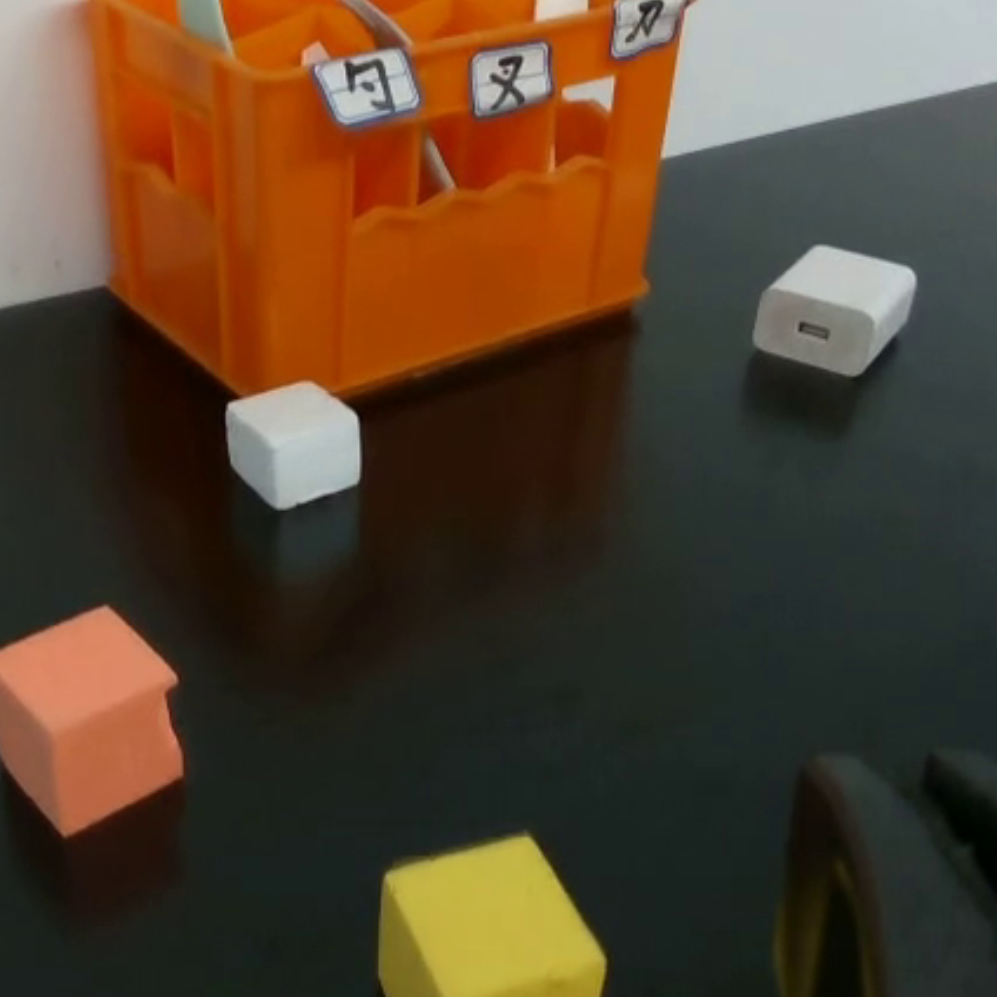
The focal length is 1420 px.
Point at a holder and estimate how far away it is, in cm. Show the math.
Position in the image: (450, 269)
Edges: (105, 199), (665, 128)
Apparent size = √((665 - 105)² + (199 - 128)²) = 564 px
True size ≈ 23.4 cm
Distance from the camera = focal length · true size / apparent size = 1420 · 23.4 / 564 = 58.9 cm
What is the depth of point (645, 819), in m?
0.371
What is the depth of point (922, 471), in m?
0.510
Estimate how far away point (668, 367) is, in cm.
57.8
